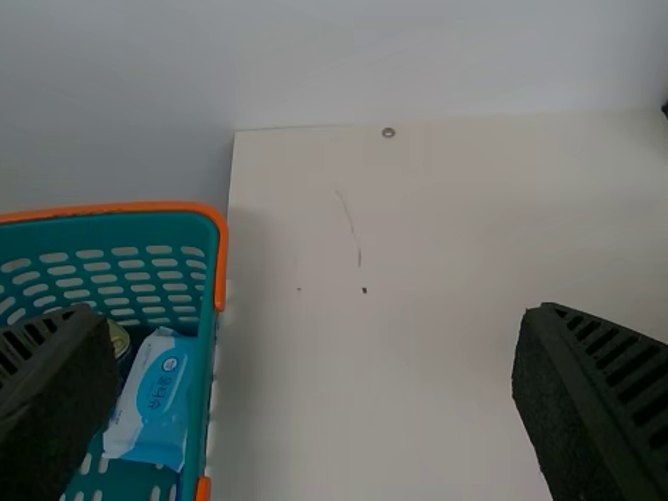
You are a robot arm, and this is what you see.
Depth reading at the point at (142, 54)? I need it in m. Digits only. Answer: 0.544
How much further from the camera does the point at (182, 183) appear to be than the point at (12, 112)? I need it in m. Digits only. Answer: 0.088
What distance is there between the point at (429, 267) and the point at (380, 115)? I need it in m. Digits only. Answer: 0.201
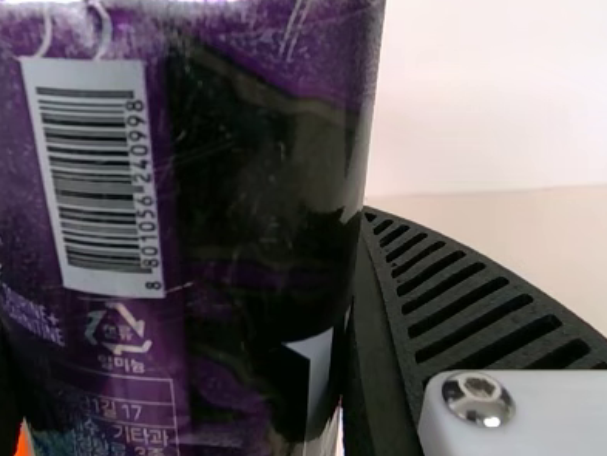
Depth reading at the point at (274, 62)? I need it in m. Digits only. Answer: 0.063
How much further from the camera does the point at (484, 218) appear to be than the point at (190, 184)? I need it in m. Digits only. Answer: 0.358
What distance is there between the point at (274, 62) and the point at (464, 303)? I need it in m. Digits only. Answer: 0.052
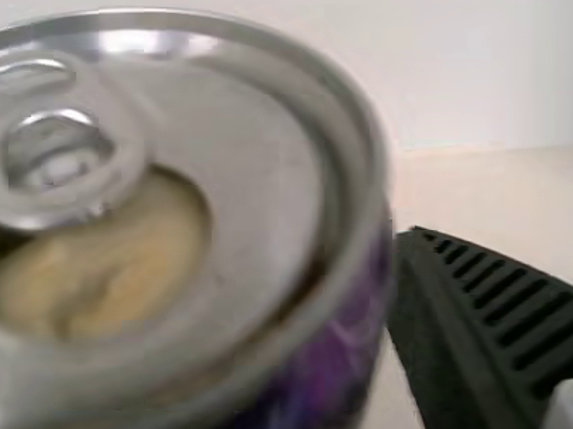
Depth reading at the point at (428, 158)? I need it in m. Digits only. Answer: 0.334
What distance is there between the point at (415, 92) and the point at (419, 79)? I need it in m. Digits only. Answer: 0.008
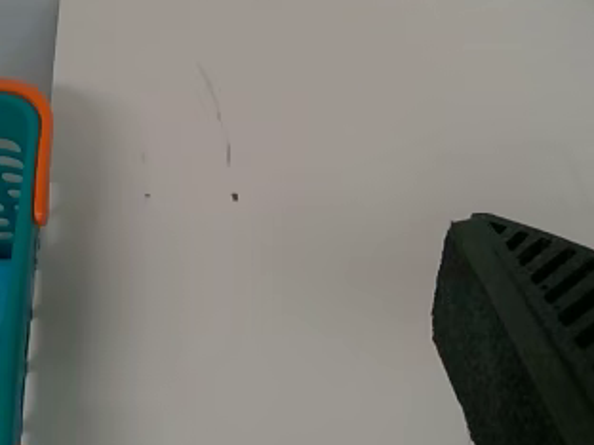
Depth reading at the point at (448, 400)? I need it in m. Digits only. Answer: 0.428
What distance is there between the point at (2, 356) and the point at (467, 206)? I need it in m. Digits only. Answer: 0.300
